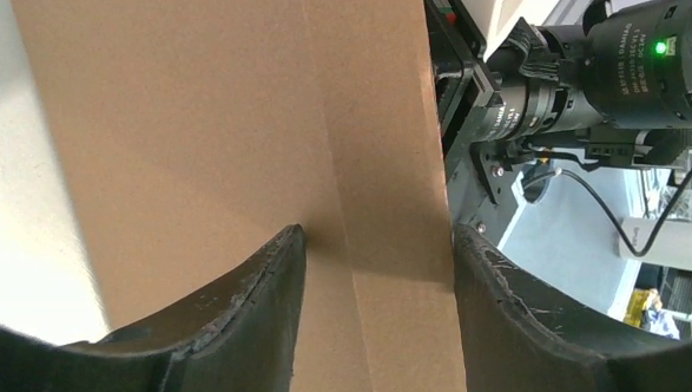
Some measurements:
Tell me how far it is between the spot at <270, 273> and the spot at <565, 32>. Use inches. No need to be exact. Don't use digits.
nine inches
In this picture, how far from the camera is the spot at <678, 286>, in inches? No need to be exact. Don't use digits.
one hundred thirty-four inches
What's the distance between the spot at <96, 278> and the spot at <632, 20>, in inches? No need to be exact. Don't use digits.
ten inches
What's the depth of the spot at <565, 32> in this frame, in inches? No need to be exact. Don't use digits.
ten inches
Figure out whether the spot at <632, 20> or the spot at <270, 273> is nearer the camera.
the spot at <270, 273>
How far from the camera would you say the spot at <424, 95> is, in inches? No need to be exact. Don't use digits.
five inches
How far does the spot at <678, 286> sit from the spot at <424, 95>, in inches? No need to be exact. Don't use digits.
one hundred sixty inches
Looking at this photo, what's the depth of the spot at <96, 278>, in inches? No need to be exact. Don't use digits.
nine inches
